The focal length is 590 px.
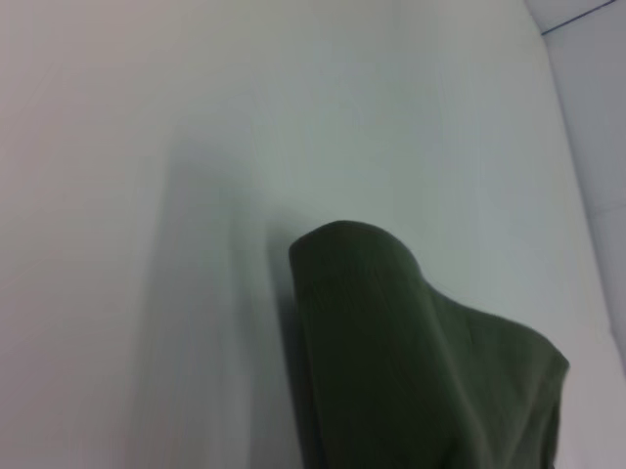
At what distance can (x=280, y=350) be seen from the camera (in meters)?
0.223

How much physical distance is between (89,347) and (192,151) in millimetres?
85

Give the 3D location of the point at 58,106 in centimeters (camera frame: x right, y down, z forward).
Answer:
(-7.2, -3.9, 17.6)

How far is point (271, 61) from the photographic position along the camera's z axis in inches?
11.15

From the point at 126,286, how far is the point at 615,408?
2.281 feet

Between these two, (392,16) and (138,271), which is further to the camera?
(392,16)

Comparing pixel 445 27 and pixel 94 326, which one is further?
pixel 445 27

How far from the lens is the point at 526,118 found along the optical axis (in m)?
0.758

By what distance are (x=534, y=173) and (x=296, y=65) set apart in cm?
48.6

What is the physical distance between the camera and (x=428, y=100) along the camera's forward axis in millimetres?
460

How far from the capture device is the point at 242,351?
207mm

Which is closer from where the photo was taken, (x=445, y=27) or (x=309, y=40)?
(x=309, y=40)

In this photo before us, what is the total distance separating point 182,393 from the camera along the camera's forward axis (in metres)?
0.180

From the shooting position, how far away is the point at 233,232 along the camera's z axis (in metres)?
0.222

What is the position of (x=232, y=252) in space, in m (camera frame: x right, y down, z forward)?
(-0.027, 0.005, 0.218)

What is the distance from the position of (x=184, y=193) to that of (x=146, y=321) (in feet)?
0.165

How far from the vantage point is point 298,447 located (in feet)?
0.706

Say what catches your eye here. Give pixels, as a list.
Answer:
- shirt (410, 362)
